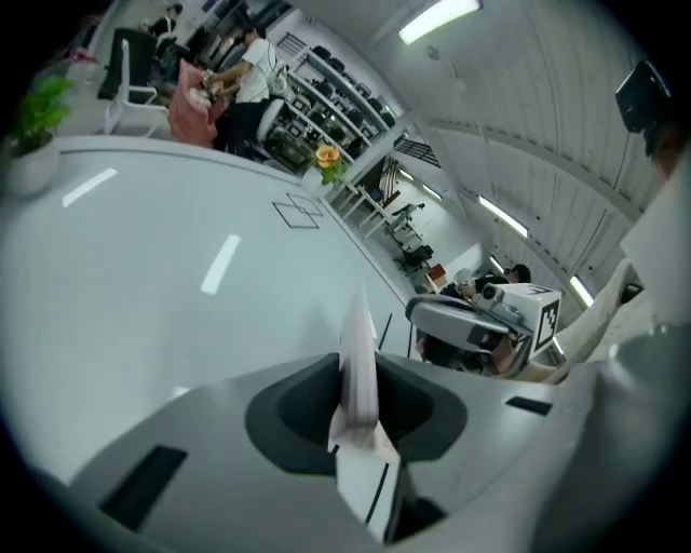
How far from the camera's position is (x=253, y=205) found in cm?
22.7

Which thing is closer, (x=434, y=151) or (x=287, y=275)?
(x=287, y=275)

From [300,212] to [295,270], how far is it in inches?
7.04

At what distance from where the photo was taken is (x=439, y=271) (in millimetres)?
4365

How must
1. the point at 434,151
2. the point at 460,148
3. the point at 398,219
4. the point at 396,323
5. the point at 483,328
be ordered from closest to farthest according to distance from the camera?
the point at 483,328
the point at 396,323
the point at 460,148
the point at 434,151
the point at 398,219

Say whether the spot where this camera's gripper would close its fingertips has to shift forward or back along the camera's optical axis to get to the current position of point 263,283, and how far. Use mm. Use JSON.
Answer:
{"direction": "forward", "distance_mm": 58}

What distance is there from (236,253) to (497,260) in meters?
5.83

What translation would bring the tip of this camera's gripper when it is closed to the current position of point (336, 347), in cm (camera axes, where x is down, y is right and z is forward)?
(3.4, -2.2, 7.9)

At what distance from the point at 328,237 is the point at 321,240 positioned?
0.136 feet

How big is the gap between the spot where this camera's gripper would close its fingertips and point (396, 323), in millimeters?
273

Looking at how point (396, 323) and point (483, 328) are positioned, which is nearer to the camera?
point (483, 328)

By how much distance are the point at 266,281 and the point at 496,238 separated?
223.76 inches

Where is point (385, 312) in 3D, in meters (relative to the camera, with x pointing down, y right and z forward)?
(0.082, 0.083, 0.348)

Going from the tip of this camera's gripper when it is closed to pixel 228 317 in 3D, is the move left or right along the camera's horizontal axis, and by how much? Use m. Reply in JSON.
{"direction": "left", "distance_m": 0.110}

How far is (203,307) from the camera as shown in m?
0.11

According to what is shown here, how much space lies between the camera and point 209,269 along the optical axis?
0.13 meters

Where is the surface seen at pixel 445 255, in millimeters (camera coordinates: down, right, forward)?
(-628, 3034, 4634)

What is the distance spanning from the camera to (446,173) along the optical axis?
3262 millimetres

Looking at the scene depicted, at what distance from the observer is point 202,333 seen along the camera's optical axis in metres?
0.10

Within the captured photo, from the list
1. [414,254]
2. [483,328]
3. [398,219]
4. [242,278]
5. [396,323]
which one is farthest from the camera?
[398,219]

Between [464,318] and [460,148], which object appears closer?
[464,318]

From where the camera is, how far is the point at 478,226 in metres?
4.09

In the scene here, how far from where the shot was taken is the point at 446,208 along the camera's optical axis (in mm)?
4682

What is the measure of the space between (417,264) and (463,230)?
1.94 meters

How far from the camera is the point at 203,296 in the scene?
0.362ft

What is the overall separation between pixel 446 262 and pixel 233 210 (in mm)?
5459

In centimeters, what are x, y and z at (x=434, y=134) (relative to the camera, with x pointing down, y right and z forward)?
(-299.1, 183.0, 256.5)
